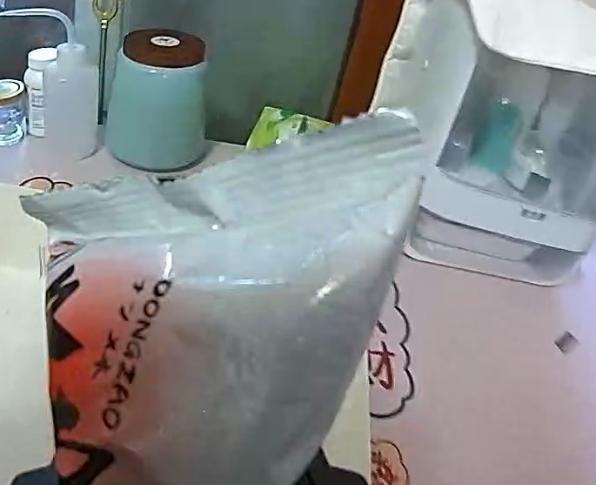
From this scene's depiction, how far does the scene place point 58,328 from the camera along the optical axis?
0.066 m

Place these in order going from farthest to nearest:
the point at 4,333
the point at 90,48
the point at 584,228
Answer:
1. the point at 90,48
2. the point at 584,228
3. the point at 4,333

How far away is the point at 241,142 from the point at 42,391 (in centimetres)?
44.7

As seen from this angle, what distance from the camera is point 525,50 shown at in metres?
0.396

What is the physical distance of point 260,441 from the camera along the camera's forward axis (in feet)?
0.229

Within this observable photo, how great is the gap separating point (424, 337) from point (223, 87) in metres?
0.388

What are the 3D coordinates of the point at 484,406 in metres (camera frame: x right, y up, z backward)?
(0.170, -0.138, -0.436)

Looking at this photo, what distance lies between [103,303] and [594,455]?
1.694 ft

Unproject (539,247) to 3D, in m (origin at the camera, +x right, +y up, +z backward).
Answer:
(0.278, -0.001, -0.563)

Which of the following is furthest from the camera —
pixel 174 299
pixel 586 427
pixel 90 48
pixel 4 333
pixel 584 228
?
pixel 90 48

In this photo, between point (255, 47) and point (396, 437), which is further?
point (255, 47)

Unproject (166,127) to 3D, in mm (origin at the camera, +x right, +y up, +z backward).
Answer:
(-134, 122, -536)

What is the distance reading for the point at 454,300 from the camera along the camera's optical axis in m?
0.532

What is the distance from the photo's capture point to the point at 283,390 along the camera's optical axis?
2.73 inches

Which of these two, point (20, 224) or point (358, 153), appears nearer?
point (358, 153)

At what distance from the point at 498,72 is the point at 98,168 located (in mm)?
420

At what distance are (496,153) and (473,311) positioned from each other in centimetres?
15.9

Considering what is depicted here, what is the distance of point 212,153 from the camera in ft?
2.024

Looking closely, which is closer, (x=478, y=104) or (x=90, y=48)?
(x=478, y=104)

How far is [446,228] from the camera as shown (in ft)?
1.754

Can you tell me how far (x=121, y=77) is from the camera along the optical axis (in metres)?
0.509

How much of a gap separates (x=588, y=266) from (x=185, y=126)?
0.562m

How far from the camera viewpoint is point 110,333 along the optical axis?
0.065 metres
